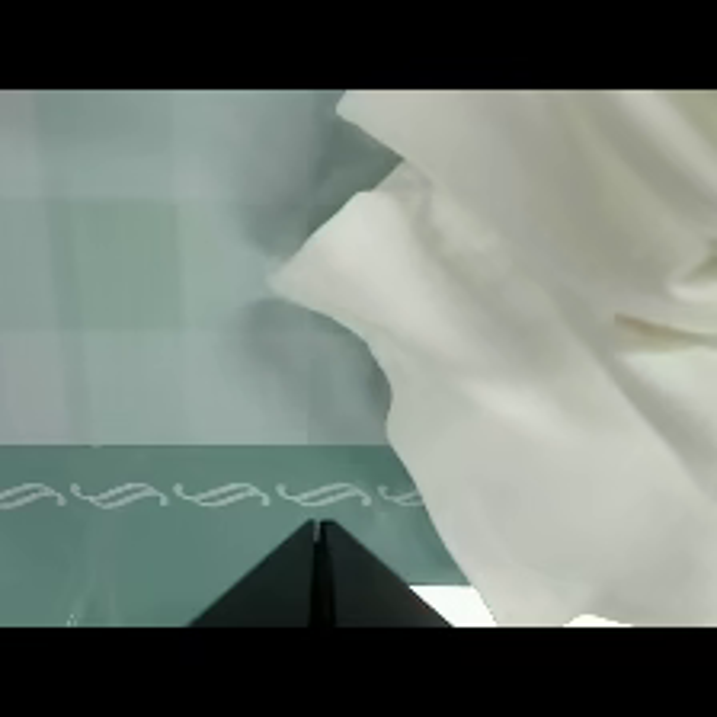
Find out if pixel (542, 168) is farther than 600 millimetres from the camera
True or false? false
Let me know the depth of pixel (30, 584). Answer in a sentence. Pixel (30, 584) appears at a camera distance of 285 millimetres.
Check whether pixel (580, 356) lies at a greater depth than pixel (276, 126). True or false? true
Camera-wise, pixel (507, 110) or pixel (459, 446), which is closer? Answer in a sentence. When pixel (507, 110) and pixel (459, 446) are compared by distance to the camera, the closer is pixel (507, 110).
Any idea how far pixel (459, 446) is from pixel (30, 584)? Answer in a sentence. In the real scene, pixel (459, 446) and pixel (30, 584) are separated by 174 millimetres, point to point.
